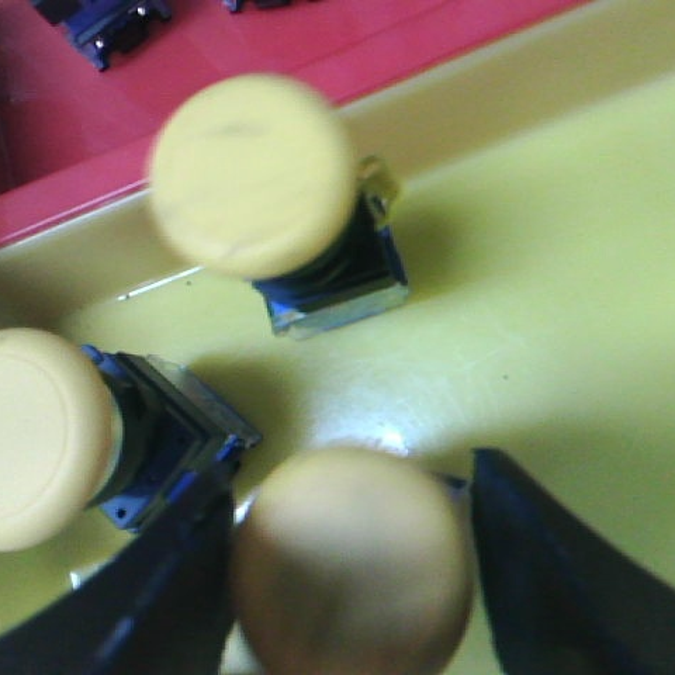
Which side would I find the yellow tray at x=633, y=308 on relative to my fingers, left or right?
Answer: right
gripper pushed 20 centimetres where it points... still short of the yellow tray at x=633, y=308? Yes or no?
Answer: no
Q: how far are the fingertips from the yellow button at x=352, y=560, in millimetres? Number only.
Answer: 24
